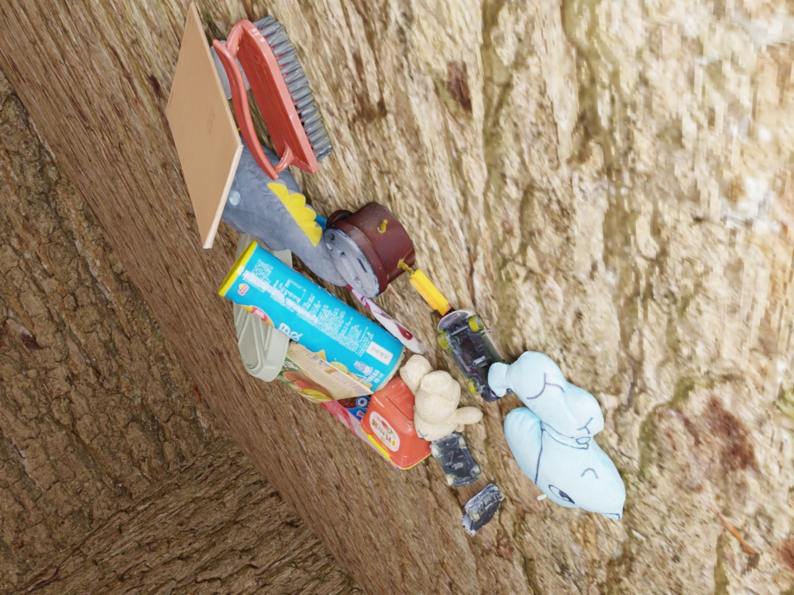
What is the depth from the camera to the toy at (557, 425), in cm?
64.8
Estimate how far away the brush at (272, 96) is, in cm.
68.7
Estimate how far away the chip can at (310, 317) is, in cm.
85.1
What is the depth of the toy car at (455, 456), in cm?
91.3
